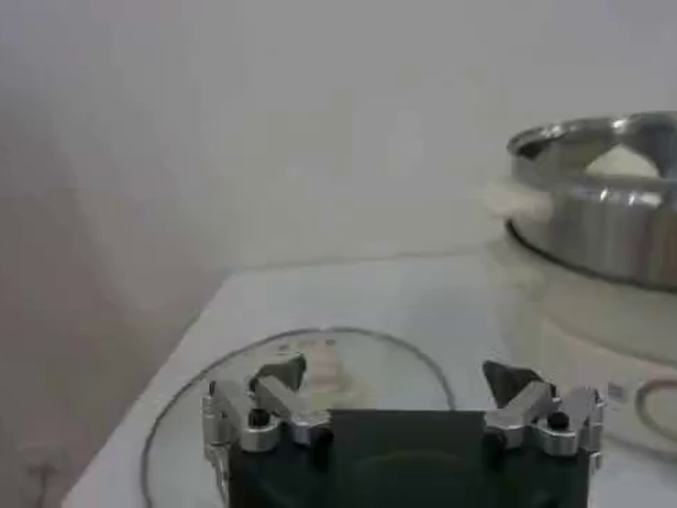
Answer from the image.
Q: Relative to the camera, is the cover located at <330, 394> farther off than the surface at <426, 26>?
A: No
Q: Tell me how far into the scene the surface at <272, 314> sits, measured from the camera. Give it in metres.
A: 0.637
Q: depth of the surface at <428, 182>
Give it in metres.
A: 0.690
